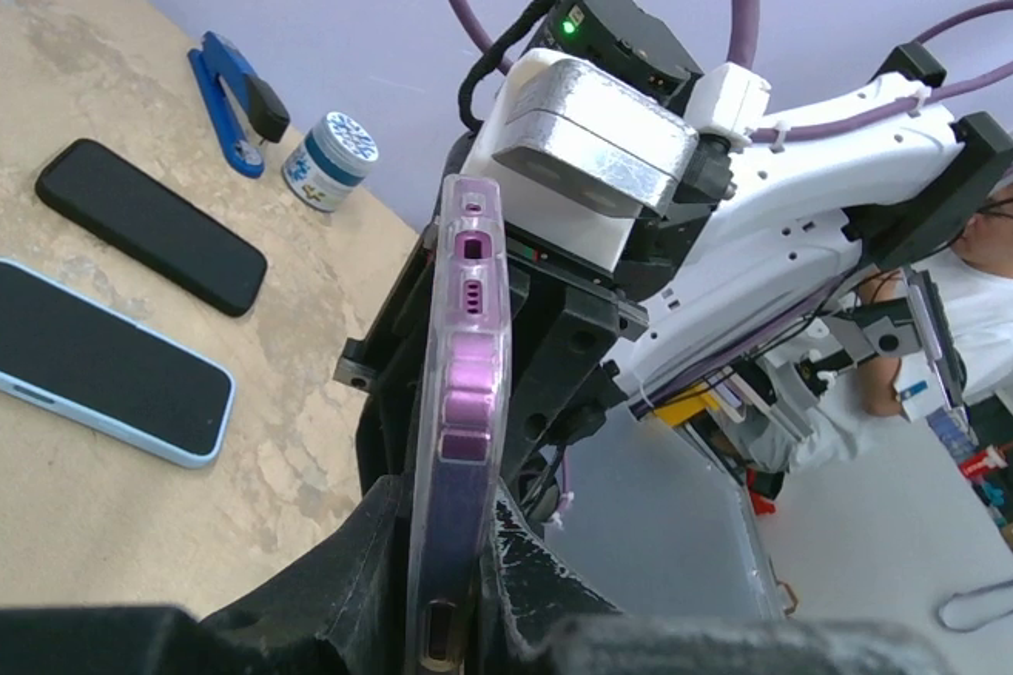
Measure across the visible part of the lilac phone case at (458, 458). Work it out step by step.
Physical size ≈ 1.1 cm
Endpoints: (419, 455), (500, 463)
Apparent size = √((500 − 419)² + (463 − 455)²) = 81 px
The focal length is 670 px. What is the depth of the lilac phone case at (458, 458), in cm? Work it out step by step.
Depth = focal length × physical size / apparent size = 670 × 1.1 / 81 = 9.1 cm
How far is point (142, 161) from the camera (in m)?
0.49
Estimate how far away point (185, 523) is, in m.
0.36
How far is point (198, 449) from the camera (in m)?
0.38
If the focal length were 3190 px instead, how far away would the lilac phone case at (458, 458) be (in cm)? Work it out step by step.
Depth = focal length × physical size / apparent size = 3190 × 1.1 / 81 = 43.3 cm
